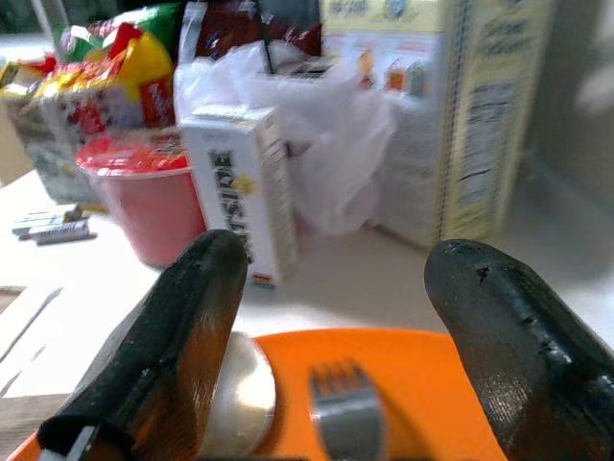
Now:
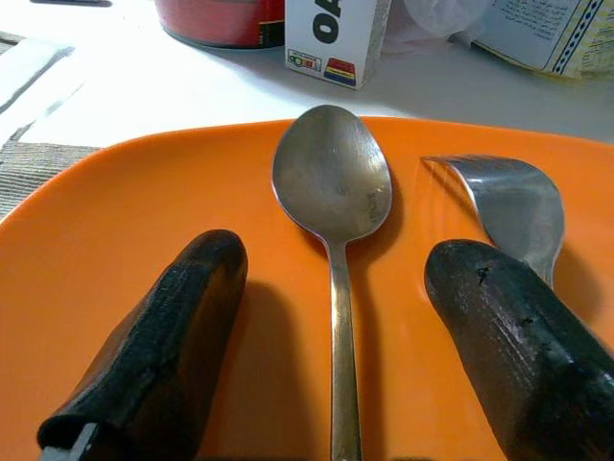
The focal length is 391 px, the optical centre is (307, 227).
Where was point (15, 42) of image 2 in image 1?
[19, 292]
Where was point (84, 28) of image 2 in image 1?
[73, 265]
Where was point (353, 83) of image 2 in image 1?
[273, 287]
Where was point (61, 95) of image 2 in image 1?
[46, 339]
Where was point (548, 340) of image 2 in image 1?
on the gripper
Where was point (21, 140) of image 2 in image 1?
[6, 395]
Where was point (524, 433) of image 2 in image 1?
on the gripper
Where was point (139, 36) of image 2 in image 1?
[114, 265]
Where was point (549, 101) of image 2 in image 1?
hidden
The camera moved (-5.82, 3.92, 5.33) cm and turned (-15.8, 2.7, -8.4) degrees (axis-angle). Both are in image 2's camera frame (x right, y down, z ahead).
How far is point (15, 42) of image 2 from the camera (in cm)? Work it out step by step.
Match in image 1: (19, 292)
Lens distortion: small
Without the rotation = (19, 292) rotated by (15.8, -2.7, 8.4) degrees = (-11, 138)
Disparity in y = 138 - 42 = 96 px
Pixels from centre = 138 - 227 = -89 px
Depth = (focal length * move down - pixels from centre * move ahead) / disparity = (391 * 3.92 - (-89) * 5.33) / 96 = (1532.72 - (-474.37)) / 96 = 2007.09 / 96 = 20.9 cm
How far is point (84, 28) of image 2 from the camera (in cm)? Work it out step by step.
Match in image 1: (73, 265)
Lens distortion: small
Without the rotation = (73, 265) rotated by (15.8, -2.7, 8.4) degrees = (46, 118)
Disparity in y = 118 - 28 = 90 px
Pixels from centre = 118 - 227 = -109 px
Depth = (focal length * move down - pixels from centre * move ahead) / disparity = (391 * 3.92 - (-109) * 5.33) / 90 = (1532.72 - (-580.97)) / 90 = 2113.69 / 90 = 23.5 cm
